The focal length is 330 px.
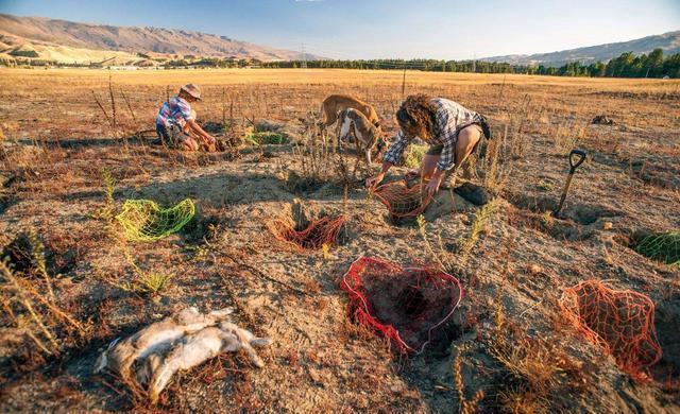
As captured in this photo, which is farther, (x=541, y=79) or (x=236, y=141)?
(x=541, y=79)

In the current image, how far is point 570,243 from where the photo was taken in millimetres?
3824

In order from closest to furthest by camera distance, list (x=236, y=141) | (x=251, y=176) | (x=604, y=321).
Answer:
(x=604, y=321), (x=251, y=176), (x=236, y=141)

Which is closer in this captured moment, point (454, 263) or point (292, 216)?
point (454, 263)

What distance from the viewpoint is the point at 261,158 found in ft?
20.2

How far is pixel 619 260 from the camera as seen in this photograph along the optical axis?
11.5 feet

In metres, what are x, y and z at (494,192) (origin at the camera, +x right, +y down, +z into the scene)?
(2.32, -0.22, 4.90)

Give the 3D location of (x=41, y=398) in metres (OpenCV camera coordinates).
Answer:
(-1.85, 1.19, 2.03)

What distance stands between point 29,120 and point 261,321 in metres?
12.3

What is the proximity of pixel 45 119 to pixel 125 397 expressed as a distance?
12.4 metres

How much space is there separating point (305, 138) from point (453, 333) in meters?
4.43

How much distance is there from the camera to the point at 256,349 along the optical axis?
2445 mm

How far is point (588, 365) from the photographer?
2340 mm

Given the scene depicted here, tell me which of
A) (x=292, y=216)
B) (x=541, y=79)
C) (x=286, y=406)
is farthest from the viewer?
(x=541, y=79)

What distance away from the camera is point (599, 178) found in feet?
19.5

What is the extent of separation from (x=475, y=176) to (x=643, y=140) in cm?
670

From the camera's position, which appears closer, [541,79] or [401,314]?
[401,314]

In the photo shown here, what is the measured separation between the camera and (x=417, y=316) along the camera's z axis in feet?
10.3

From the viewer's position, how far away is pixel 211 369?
7.39 feet

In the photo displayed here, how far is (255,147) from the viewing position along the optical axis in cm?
718

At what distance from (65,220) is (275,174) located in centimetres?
276

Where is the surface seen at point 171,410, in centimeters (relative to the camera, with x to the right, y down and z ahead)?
(-104, 126, 203)

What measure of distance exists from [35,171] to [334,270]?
5.59m
